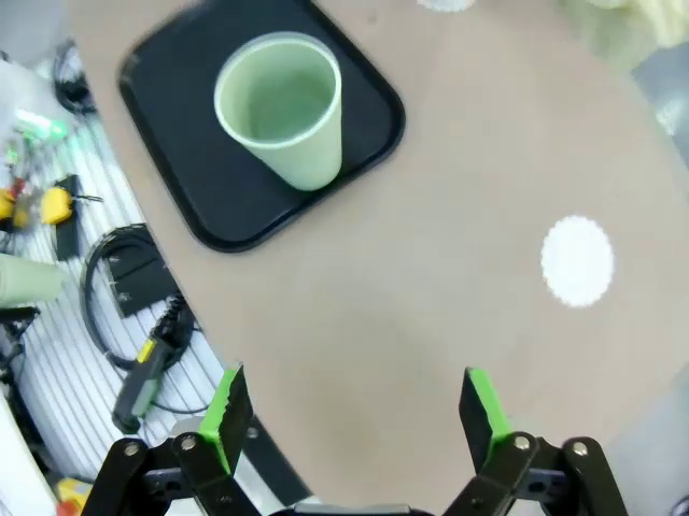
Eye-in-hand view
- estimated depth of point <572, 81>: 38.6 cm.
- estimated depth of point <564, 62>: 38.7 cm.
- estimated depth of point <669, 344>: 36.6 cm.
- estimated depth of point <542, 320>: 37.8 cm.
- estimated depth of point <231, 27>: 41.4 cm.
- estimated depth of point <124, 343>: 55.1 cm.
